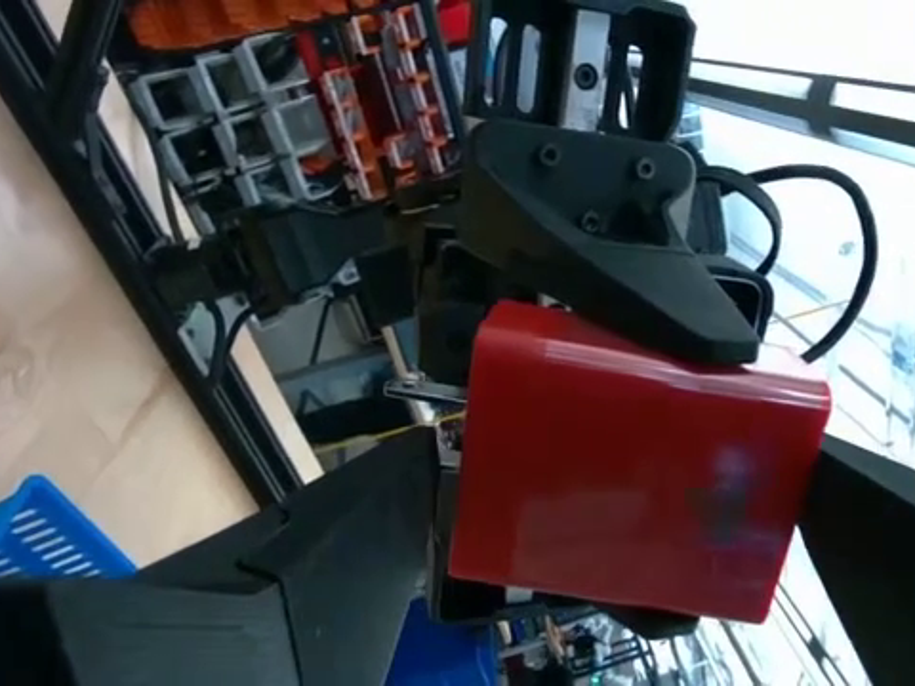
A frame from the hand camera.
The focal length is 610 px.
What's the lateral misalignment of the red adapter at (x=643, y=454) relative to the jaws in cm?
0.3 centimeters to the right, approximately.
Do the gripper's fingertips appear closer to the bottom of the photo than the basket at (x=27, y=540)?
No.
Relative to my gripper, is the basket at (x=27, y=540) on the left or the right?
Left, no doubt.
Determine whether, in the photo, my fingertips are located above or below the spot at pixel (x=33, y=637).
In the photo, the fingertips are above the spot at pixel (x=33, y=637).
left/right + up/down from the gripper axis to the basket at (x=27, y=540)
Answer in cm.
The gripper should go 25.9 centimeters to the left and 13.1 centimeters down.
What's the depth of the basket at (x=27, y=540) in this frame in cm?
Estimated at 28.6 centimeters.
